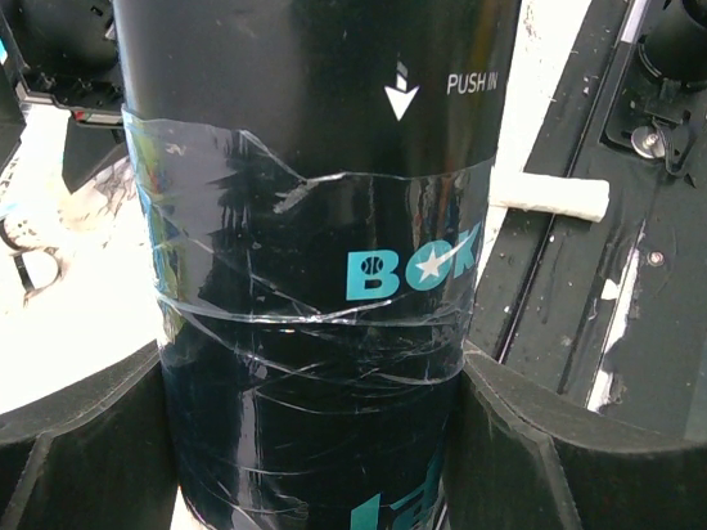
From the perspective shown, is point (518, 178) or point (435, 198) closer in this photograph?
point (435, 198)

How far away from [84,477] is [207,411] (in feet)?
0.071

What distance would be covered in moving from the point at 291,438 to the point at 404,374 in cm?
2.2

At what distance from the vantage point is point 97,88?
26.9cm

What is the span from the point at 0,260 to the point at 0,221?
0.105 feet

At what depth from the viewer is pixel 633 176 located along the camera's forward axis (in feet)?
1.319

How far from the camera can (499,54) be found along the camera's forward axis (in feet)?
0.235

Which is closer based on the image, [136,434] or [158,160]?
[158,160]

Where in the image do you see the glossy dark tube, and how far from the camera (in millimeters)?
[305, 211], 67 millimeters

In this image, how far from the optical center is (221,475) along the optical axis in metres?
0.093

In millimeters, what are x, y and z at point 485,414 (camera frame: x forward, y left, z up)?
(90, -23, -27)

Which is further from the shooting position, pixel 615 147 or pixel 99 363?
pixel 615 147

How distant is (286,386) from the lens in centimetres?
7.9

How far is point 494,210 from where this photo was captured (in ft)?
1.289

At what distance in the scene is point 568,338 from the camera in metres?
0.360

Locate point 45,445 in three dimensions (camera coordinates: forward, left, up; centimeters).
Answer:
(6.5, 4.1, -2.4)

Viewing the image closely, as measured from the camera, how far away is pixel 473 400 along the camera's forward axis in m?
0.097
